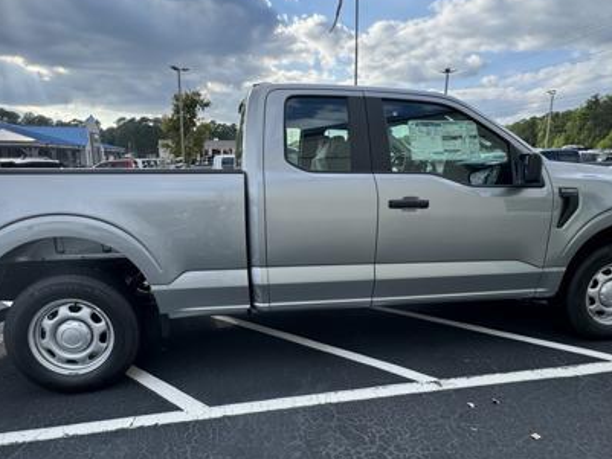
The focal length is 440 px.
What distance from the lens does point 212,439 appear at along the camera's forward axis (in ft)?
8.38

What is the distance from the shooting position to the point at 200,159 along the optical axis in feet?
159

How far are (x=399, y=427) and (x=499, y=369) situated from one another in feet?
3.93

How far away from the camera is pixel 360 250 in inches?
129

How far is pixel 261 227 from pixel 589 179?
273cm

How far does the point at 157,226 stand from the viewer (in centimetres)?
292

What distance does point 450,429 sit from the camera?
270 centimetres

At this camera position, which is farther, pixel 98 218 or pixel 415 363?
pixel 415 363

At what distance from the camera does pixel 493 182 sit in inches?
140

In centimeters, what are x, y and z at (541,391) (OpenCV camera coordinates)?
(165, 115, 317)

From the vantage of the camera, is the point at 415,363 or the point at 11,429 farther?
the point at 415,363

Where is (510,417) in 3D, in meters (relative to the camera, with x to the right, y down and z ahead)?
(1.30, 1.21, 2.85)

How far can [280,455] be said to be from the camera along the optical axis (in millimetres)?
2429

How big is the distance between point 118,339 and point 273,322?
1.78m

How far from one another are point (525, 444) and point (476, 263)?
54.7 inches

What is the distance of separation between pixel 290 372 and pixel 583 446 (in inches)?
74.9

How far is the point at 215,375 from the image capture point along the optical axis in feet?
10.9

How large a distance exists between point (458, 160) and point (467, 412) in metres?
1.84

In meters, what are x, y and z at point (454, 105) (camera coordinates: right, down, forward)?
(1.15, -0.96, 3.55)

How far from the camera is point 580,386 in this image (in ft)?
10.6

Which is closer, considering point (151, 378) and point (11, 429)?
point (11, 429)
